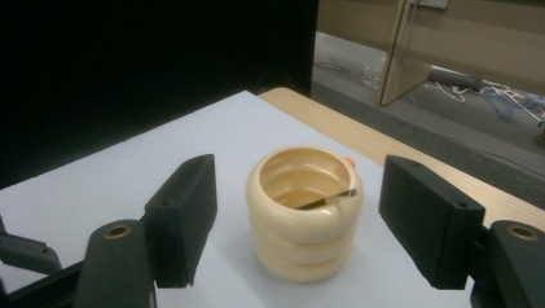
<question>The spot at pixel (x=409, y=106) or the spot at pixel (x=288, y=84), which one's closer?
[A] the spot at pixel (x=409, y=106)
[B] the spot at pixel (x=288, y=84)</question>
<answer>B</answer>
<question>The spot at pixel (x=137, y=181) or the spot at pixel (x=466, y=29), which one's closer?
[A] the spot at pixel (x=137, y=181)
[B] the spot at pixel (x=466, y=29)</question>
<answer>A</answer>
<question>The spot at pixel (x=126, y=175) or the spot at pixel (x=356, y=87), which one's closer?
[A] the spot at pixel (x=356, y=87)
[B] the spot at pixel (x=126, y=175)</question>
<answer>B</answer>
